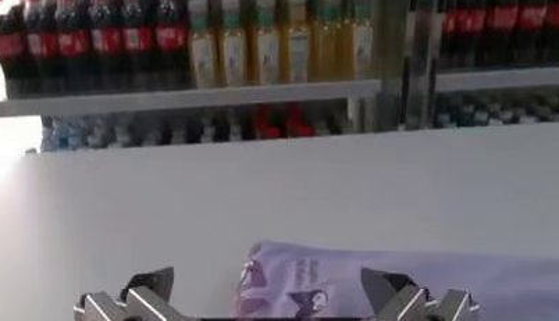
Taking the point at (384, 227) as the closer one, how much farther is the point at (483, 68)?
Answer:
29.6 inches
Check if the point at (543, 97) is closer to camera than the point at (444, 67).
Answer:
no
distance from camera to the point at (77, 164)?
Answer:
19.3 inches
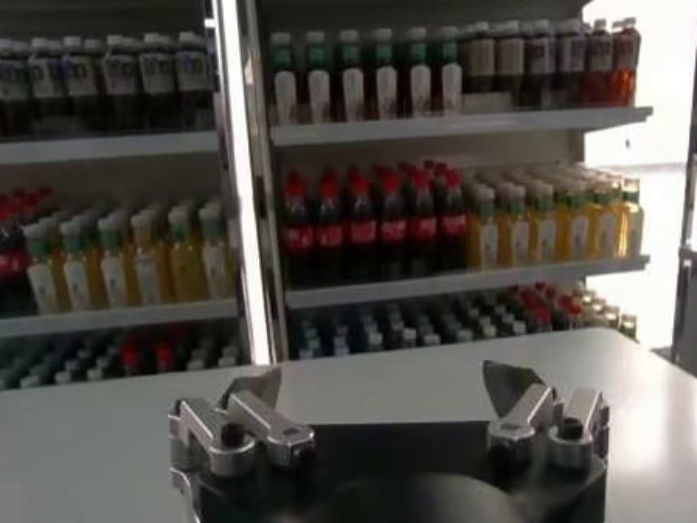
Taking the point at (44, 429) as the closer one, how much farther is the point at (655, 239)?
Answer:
48.1 inches
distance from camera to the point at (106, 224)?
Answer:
44.4 inches
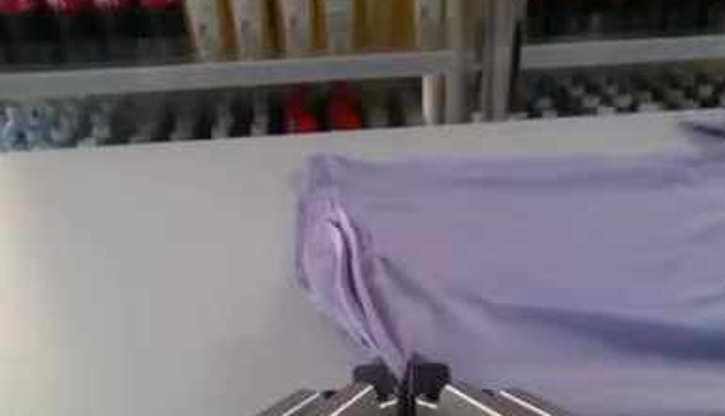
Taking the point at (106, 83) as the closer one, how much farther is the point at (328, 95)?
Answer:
9.3 inches
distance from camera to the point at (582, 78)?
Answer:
52.6 inches
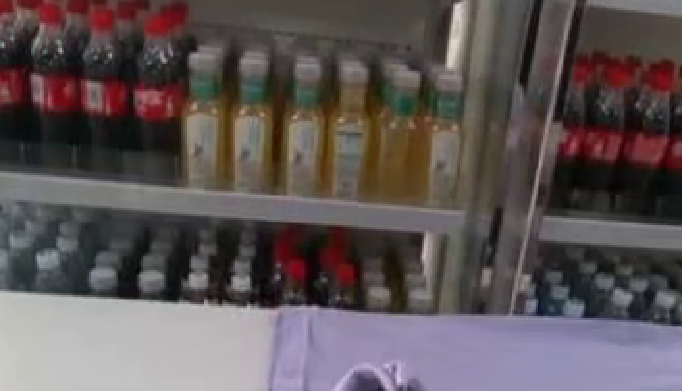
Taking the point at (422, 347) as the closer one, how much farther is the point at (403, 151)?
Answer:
22.8 inches
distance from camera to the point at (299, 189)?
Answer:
38.6 inches
